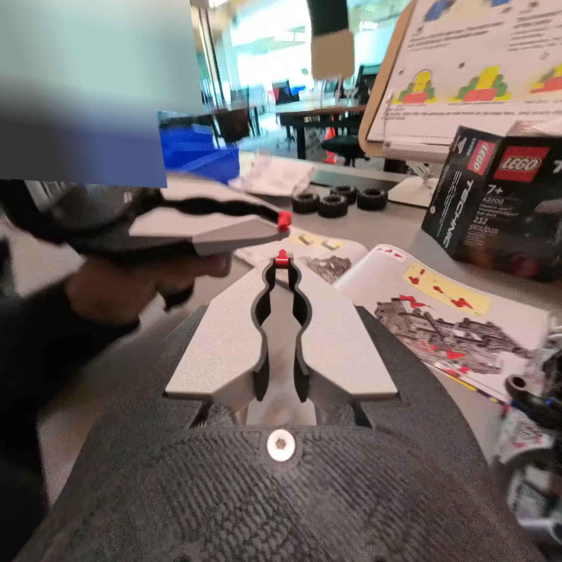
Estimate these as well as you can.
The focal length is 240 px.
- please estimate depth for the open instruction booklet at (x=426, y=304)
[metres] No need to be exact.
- 0.25 m
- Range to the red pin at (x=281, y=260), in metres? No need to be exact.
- 0.14 m
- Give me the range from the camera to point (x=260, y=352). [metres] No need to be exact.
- 0.07 m
